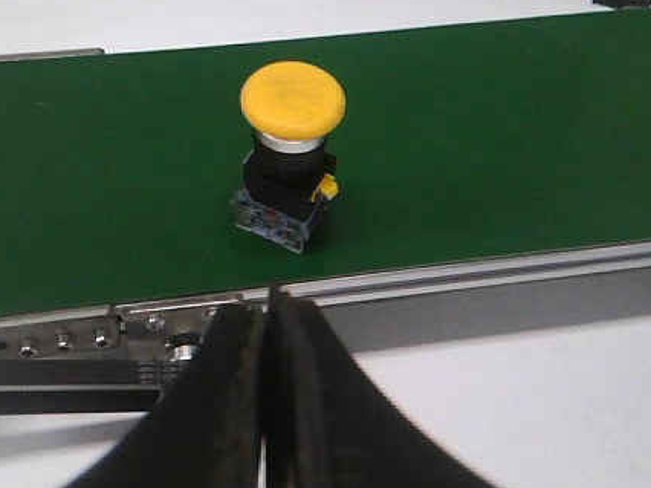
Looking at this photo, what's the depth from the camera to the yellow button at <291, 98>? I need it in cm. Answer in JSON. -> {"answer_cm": 27}
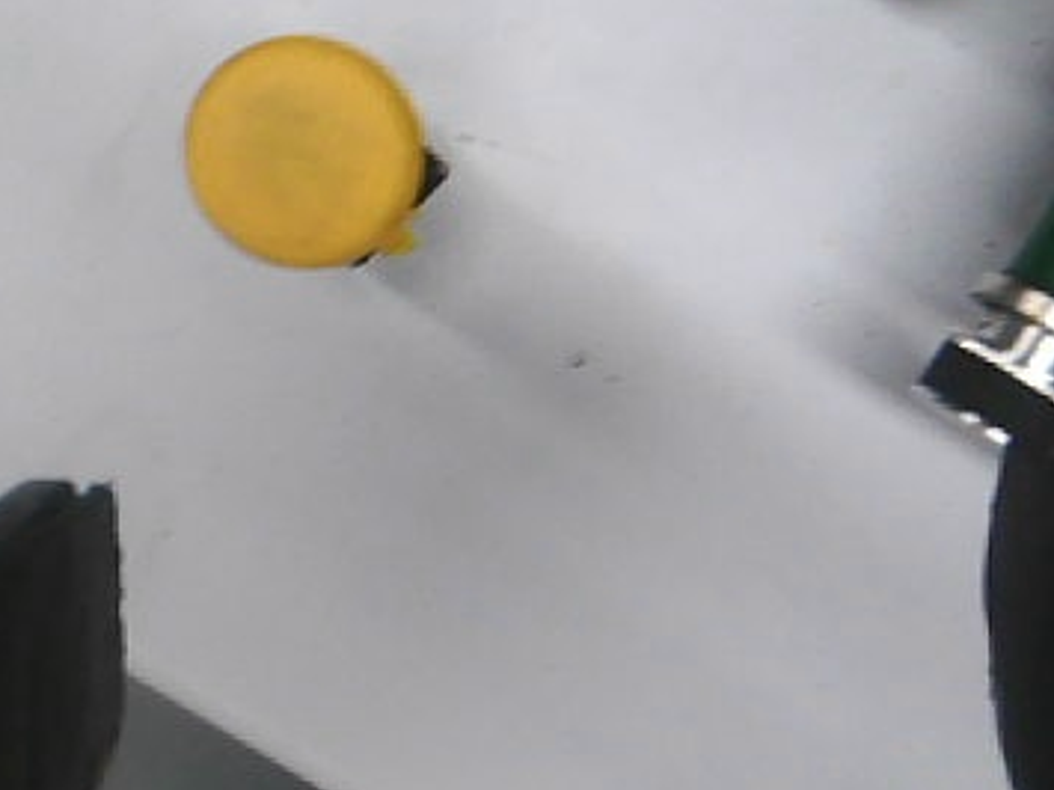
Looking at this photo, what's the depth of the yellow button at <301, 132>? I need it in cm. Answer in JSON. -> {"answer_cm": 23}
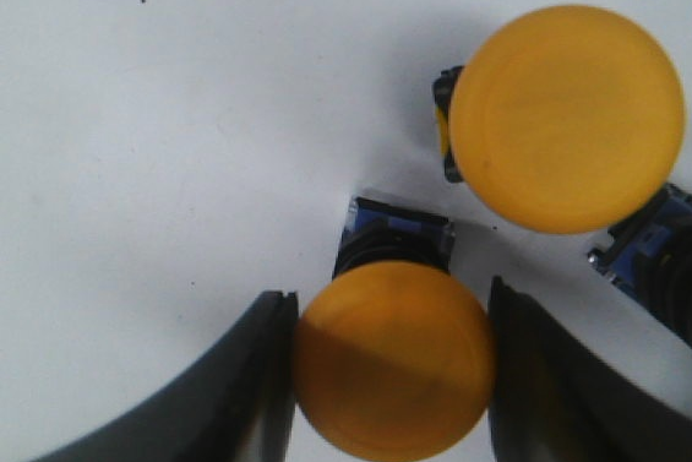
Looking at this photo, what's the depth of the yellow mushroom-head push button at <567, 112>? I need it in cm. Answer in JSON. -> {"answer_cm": 10}
